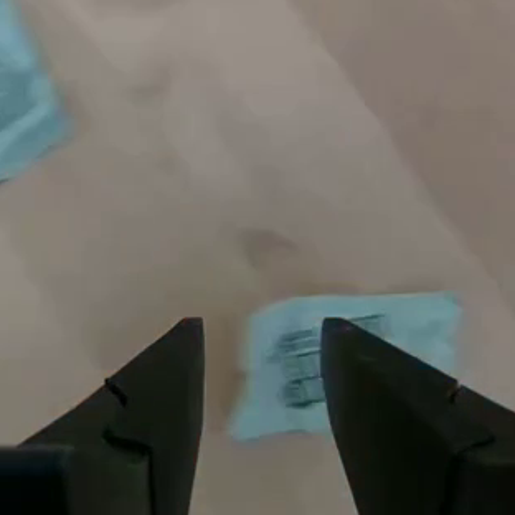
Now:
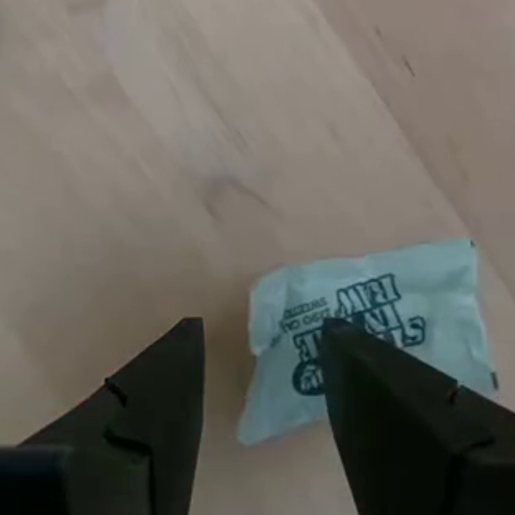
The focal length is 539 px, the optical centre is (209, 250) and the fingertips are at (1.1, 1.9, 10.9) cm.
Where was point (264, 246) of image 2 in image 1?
[297, 287]
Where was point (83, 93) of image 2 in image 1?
[149, 165]
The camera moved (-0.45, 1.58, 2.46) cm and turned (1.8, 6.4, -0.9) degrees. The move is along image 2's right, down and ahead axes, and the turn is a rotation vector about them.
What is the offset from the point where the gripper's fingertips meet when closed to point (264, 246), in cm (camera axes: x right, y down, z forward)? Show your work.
Match in image 1: (297, 287)
Lens distortion: small
With the camera's turn undone = (297, 287) rotated by (-1.8, -6.4, 0.9) degrees = (235, 304)
Shift in y = 304 - 246 = 58 px
Pixels from centre = 304 - 250 = 54 px
Depth = (focal length × move down - pixels from centre × move ahead) / shift = (539 × 1.58 - 54 × 2.46) / 58 = (851.62 - 132.84) / 58 = 718.78 / 58 = 12.4 cm
Right of the camera = (x - centre x) × depth / focal length = (264 - 209) × 12.4 / 539 = 1.3 cm
Down from the camera = (y - centre y) × depth / focal length = (246 - 250) × 12.4 / 539 = -0.1 cm
From the fingertips = (right, down, depth) - fingertips = (1.3, -0.1, 12.4) - (1.1, 1.9, 10.9) = (0.2, -2.0, 1.5) cm
Between the fingers? no
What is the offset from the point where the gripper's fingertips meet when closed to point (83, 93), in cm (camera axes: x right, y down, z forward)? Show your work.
Match in image 1: (149, 165)
Lens distortion: small
With the camera's turn undone = (149, 165) rotated by (-1.8, -6.4, 0.9) degrees = (89, 179)
Shift in y = 179 - 93 = 86 px
Pixels from centre = 179 - 250 = -71 px
Depth = (focal length × move down - pixels from centre × move ahead) / shift = (539 × 1.58 - (-71) × 2.46) / 86 = (851.62 - (-174.66)) / 86 = 1026.28 / 86 = 11.9 cm
Right of the camera = (x - centre x) × depth / focal length = (83 - 209) × 11.9 / 539 = -2.8 cm
Down from the camera = (y - centre y) × depth / focal length = (93 - 250) × 11.9 / 539 = -3.5 cm
From the fingertips = (right, down, depth) - fingertips = (-2.8, -3.5, 11.9) - (1.1, 1.9, 10.9) = (-3.9, -5.4, 1.0) cm
Between the fingers? no
